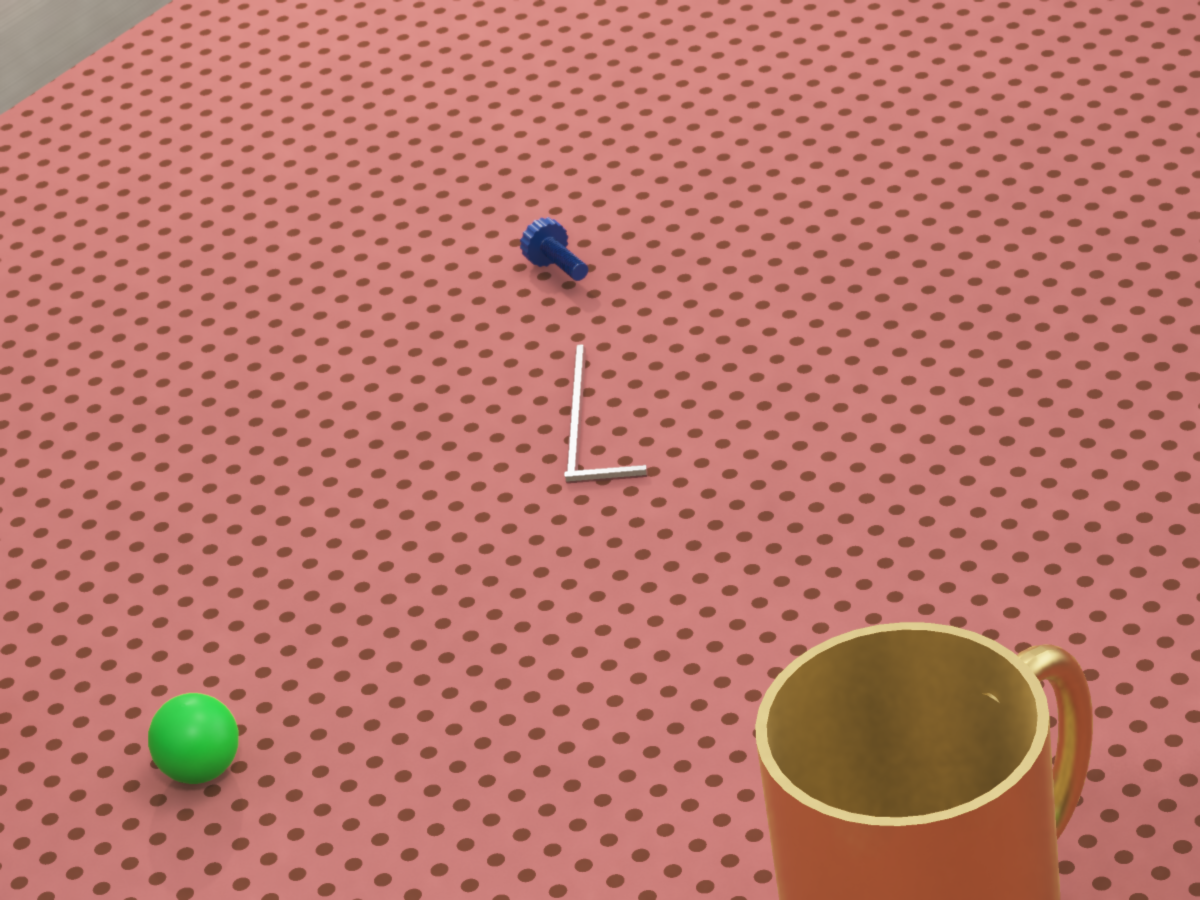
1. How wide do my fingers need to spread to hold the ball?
2.9 cm
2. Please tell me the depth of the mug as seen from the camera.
87.1 cm
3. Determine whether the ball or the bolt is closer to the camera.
The ball
